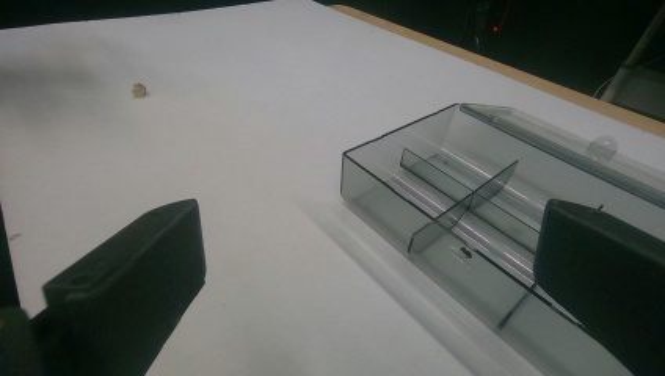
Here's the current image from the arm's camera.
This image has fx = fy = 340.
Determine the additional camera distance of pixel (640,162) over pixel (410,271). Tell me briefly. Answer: 0.105m farther.
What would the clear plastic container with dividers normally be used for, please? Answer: Storing and sorting small items
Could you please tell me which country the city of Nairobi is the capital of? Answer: Nairobi is the capital of Kenya.
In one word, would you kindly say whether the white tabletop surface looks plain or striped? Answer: Plain
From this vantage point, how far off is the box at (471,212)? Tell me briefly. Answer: Around 0.230m.
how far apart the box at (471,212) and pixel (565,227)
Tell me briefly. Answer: The distance is about 0.156m.
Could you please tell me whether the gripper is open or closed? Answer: It is open
